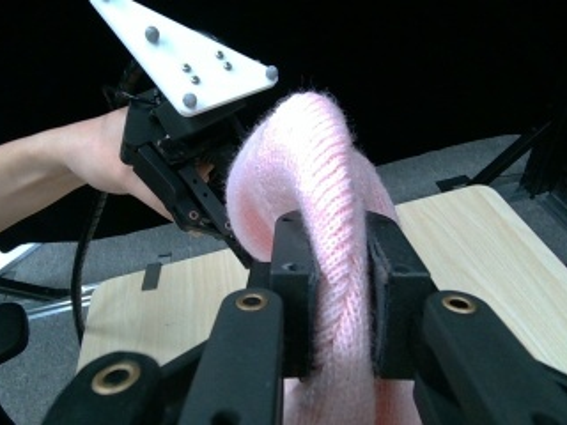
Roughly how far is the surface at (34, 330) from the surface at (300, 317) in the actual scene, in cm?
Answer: About 153.8 centimeters.
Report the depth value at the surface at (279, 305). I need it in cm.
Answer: About 7.1 centimeters.
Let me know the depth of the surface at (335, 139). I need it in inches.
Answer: About 3.7 inches.
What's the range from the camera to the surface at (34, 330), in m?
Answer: About 1.311 meters.
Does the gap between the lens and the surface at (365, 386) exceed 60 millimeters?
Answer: Yes.
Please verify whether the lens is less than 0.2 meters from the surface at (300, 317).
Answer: Yes.
